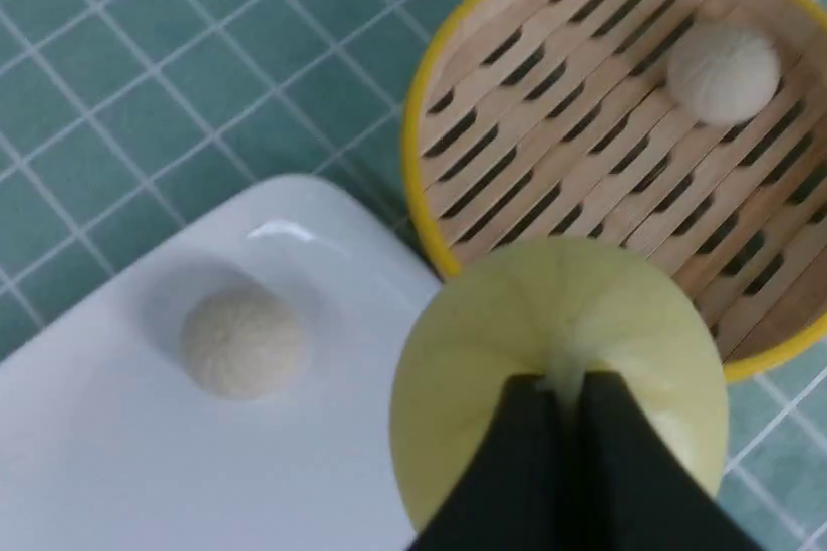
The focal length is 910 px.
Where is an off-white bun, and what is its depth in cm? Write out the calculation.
Location: (241, 333)
Edges: (223, 290), (259, 397)
Size in pixels = √((259 - 223)² + (397 - 290)²) = 113 px
Real size ≈ 4.9 cm
Depth = focal length × real size / size in pixels = 910 × 4.9 / 113 = 39.5 cm
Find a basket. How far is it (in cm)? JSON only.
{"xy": [553, 146], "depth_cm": 44.4}
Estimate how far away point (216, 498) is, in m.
0.409
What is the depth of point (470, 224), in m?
0.430
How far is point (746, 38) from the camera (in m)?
0.426
